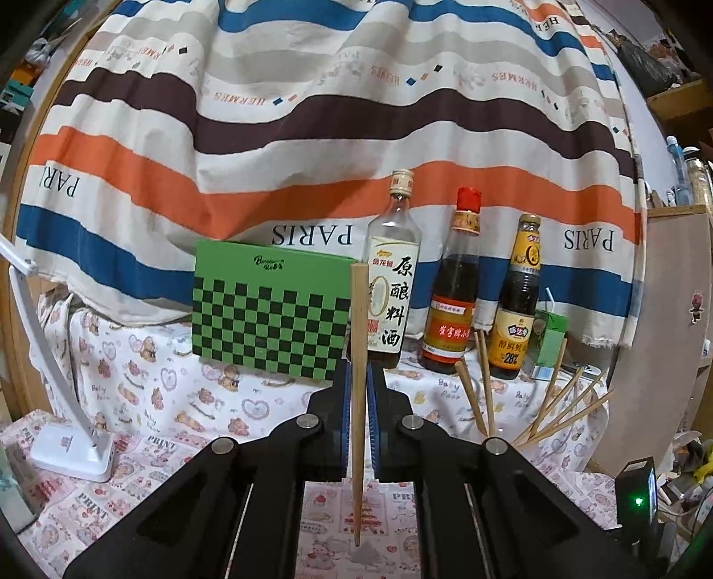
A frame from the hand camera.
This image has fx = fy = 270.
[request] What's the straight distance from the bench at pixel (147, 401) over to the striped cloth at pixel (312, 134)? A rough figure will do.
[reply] about 44 cm
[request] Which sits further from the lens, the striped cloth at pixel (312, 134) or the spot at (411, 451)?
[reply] the striped cloth at pixel (312, 134)
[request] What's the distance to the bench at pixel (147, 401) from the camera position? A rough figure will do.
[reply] about 29 cm
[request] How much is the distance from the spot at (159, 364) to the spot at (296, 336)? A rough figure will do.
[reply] about 21 cm
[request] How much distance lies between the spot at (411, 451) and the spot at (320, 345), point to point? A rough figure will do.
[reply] about 22 cm
